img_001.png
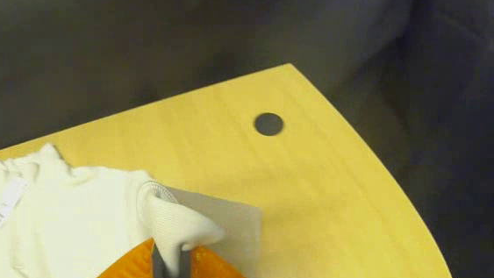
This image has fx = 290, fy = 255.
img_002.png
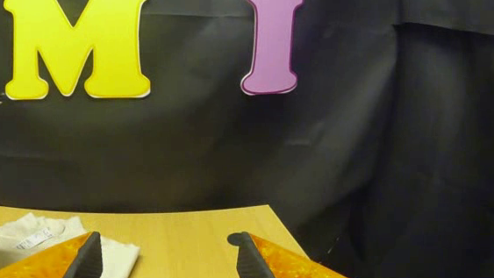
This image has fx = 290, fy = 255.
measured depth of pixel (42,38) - 496 mm
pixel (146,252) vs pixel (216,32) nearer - pixel (146,252)
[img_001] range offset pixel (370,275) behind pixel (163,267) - 228 mm
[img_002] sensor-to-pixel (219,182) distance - 797 mm
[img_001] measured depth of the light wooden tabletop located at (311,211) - 409 mm
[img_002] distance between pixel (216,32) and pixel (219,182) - 463 mm
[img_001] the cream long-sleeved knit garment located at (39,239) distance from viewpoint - 315 mm
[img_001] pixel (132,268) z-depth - 104 mm
